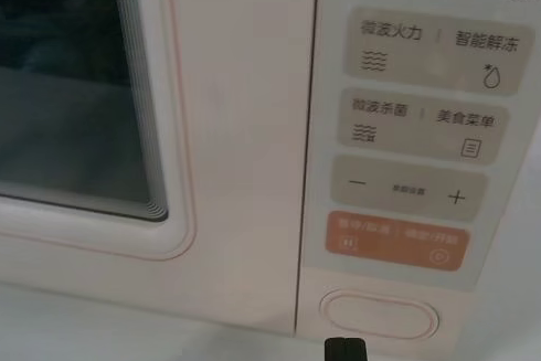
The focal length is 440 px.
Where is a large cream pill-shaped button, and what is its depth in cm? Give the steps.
Position in the image: (363, 312)
Opposite edges: (320, 306), (439, 325)
Size in the image = sqrt((439 - 320)**2 + (325 - 306)**2) = 121 px
Actual size ~ 5.7 cm
Depth = focal length * actual size / size in the image = 440 * 5.7 / 121 = 20.7 cm
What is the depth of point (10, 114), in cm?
18.7
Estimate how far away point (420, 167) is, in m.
0.162
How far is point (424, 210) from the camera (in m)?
0.172
